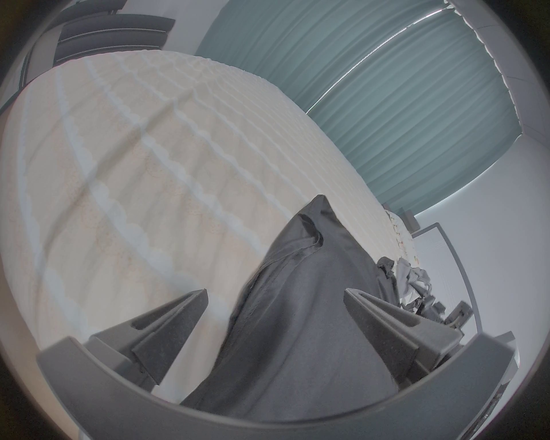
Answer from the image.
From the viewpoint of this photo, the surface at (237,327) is 10.2 centimeters away.
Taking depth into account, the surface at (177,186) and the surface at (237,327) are 14.0 centimeters apart.
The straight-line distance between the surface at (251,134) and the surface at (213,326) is 30.6 centimeters.
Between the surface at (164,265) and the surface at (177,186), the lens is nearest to the surface at (164,265).
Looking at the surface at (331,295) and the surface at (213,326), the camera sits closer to the surface at (213,326).
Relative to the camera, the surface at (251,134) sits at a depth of 26.9 centimeters.
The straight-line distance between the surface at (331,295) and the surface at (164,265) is 20.8 centimeters.
